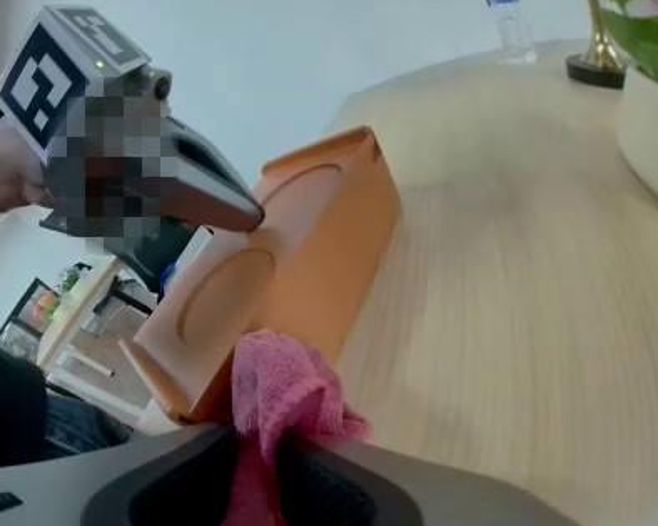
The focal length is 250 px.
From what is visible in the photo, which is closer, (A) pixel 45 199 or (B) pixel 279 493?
(B) pixel 279 493

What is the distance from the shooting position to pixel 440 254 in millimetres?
193

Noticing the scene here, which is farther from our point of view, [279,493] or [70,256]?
[70,256]

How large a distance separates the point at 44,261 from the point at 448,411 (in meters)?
4.68

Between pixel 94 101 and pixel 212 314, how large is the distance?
0.14 meters

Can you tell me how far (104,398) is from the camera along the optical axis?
85.0 centimetres

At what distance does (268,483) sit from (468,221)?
221 millimetres

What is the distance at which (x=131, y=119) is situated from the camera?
0.11m

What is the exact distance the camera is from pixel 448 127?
0.33 metres

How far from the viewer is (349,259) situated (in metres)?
0.18

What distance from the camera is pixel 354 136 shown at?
209 mm

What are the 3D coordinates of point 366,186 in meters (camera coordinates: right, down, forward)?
(0.029, -0.058, 0.194)

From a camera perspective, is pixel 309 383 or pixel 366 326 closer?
pixel 309 383

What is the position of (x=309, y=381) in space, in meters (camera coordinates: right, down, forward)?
(-0.006, 0.046, 0.091)

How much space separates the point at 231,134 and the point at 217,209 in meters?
0.99

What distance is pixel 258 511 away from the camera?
0.221 feet

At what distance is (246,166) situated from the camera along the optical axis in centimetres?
106.3

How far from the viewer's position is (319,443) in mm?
74

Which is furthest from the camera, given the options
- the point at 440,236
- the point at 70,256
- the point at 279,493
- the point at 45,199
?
the point at 70,256

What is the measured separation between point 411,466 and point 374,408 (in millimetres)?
72

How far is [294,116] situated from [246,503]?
0.99 meters

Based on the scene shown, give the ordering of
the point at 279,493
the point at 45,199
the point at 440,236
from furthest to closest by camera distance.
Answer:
the point at 440,236, the point at 45,199, the point at 279,493

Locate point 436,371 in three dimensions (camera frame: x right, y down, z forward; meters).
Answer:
(0.063, 0.058, 0.134)
